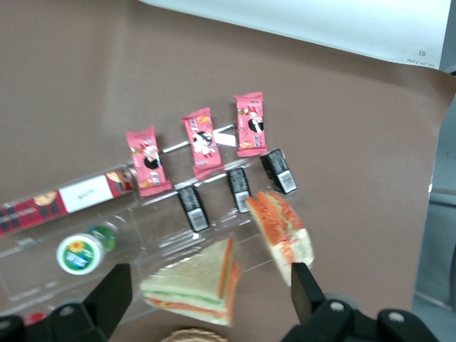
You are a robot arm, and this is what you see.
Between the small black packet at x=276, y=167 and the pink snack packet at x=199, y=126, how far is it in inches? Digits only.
6.5
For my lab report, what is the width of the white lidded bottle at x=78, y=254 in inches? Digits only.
2.1
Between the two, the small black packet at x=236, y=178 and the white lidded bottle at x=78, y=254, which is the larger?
white lidded bottle
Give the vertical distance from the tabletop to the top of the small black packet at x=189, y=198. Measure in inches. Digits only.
5.7
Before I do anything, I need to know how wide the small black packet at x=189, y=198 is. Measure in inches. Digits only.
1.2
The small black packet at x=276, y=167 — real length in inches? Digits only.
2.8
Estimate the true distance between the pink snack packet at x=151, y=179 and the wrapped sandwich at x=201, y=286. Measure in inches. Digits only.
9.1
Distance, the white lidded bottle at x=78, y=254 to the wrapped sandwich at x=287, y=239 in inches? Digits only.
11.3
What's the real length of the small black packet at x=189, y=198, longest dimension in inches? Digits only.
2.8
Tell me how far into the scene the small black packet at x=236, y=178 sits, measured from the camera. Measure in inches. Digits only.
16.9
